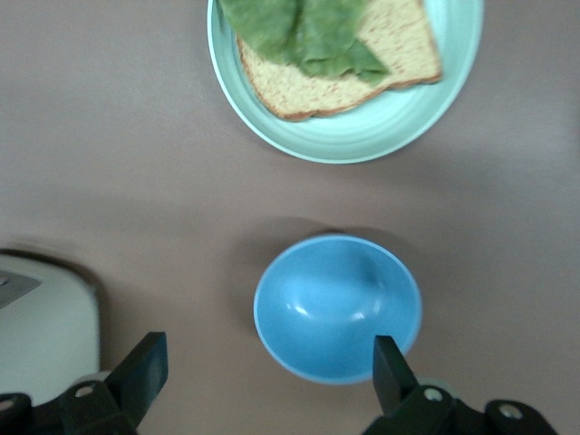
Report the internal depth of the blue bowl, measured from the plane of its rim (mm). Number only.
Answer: 46
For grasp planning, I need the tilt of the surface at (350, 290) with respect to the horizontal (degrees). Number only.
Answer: 5
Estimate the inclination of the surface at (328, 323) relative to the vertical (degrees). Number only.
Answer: 62
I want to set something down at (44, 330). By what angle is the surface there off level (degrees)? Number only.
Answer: 88
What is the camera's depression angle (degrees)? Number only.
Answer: 75
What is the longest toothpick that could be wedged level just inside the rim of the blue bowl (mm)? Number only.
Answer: 123
